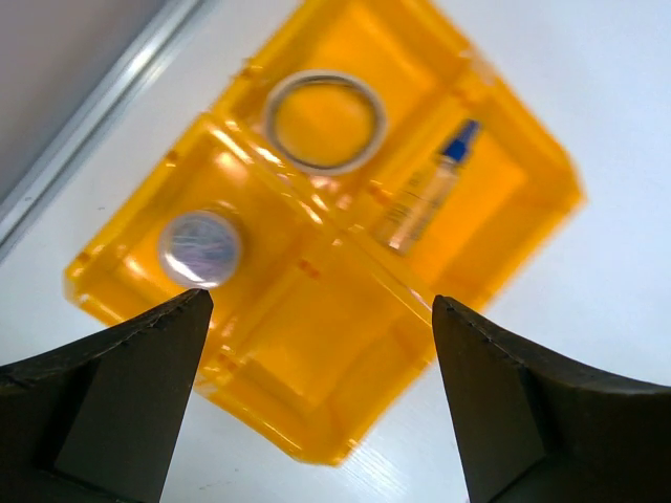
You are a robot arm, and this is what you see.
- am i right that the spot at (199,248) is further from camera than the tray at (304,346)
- no
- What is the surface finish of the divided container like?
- Smooth and shiny
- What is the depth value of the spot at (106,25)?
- 30.1 centimetres
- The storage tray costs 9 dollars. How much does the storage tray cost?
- The storage tray costs 9 dollars.
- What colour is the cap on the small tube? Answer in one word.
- Blue
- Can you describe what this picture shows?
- A gripper is positioned over an orange divided tray holding a ring, a small round object and a capped tube on a white surface.
